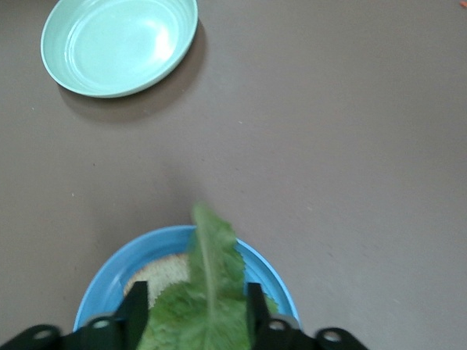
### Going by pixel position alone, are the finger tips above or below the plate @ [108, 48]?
Below

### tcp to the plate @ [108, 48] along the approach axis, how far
~23.3 cm

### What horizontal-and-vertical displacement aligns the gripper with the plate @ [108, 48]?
Left 12.3 cm / up 20.7 cm

